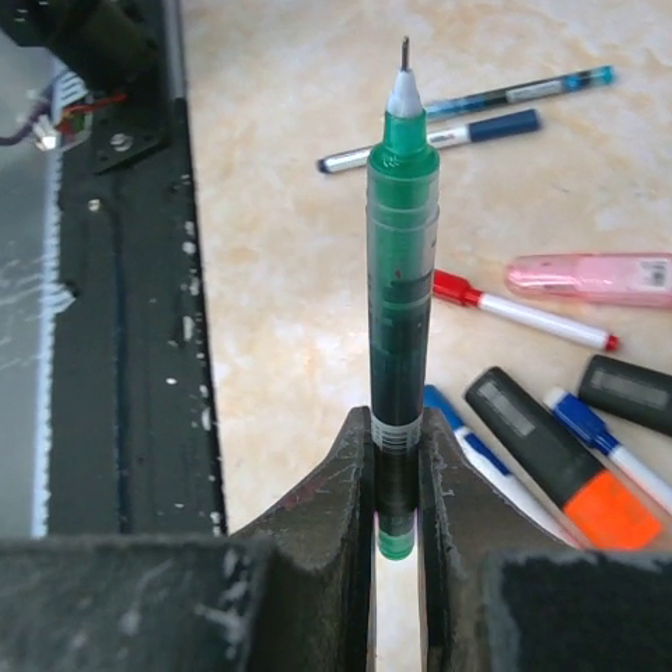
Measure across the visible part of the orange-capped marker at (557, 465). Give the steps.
True size ≈ 2.7 cm
Edges: (537, 487), (579, 443)
Size in the image = √((579 − 537)² + (487 − 443)²) = 61 px
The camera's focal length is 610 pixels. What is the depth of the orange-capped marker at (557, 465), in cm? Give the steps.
Distance from the camera = focal length × true size / size in the image = 610 × 2.7 / 61 = 27.0 cm
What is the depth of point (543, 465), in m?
0.269
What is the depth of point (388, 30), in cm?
42.4
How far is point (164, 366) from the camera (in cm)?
37.9
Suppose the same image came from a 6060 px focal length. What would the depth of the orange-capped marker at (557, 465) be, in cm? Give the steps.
Distance from the camera = focal length × true size / size in the image = 6060 × 2.7 / 61 = 268.2 cm
